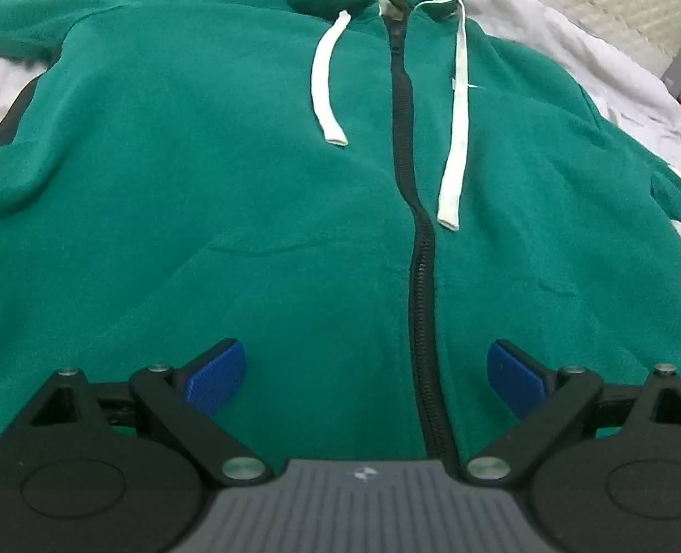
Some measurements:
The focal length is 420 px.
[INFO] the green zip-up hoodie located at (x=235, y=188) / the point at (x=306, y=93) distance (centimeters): 12.2
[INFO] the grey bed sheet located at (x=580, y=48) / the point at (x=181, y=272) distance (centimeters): 81.7
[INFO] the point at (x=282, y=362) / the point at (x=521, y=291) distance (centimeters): 13.7
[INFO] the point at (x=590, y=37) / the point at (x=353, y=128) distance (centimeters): 72.8
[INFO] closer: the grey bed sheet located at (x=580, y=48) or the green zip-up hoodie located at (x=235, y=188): green zip-up hoodie
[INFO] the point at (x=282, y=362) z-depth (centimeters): 16.8
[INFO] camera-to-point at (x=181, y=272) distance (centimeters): 17.9
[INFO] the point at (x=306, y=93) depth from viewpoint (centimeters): 29.0
